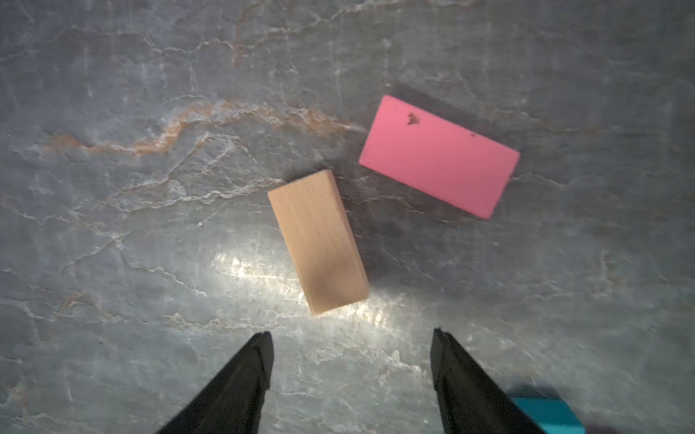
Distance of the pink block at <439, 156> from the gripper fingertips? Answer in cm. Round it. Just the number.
8
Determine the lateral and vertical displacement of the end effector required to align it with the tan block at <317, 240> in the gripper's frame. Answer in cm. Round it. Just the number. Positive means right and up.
[-1, 3]
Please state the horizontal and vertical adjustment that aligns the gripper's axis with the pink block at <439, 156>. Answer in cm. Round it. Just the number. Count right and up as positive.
[4, 6]
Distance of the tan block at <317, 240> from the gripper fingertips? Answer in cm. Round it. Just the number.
4
